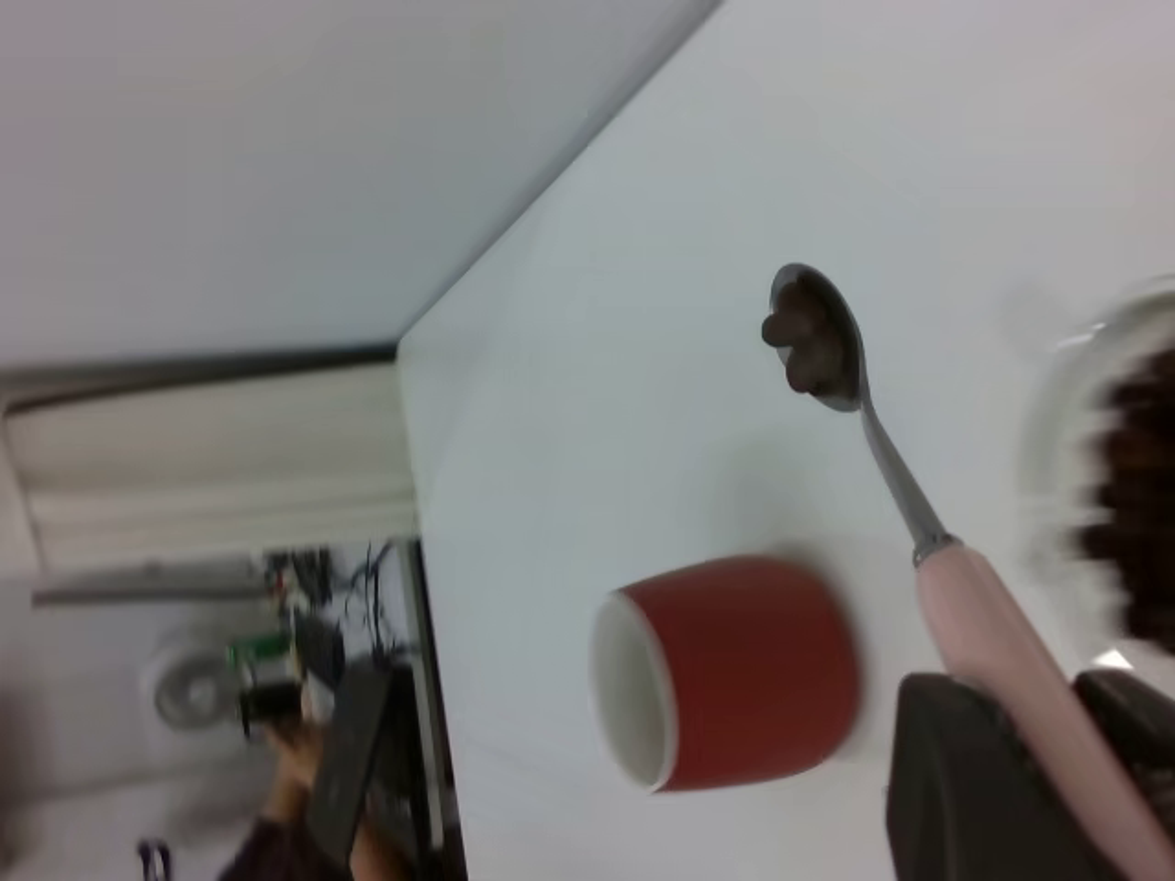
**Question:** Can you estimate how wide the red cup near (x=726, y=670) actually is?
**Answer:** 10.8 centimetres

**Question:** What width must the gripper clear to close on the coffee cup near (x=762, y=670)?
**Answer:** 10.6 centimetres

**Question:** Can you estimate how far the table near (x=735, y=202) is from the red cup near (x=726, y=670)?
**Answer:** 20.0 centimetres

**Question:** Tell me which of the table and the red cup near (x=726, y=670) sits nearer to the lens.
**Answer:** the red cup

**Question:** How far is the coffee cup near (x=762, y=670) from where the picture was taken?
**Answer:** 41.9 centimetres

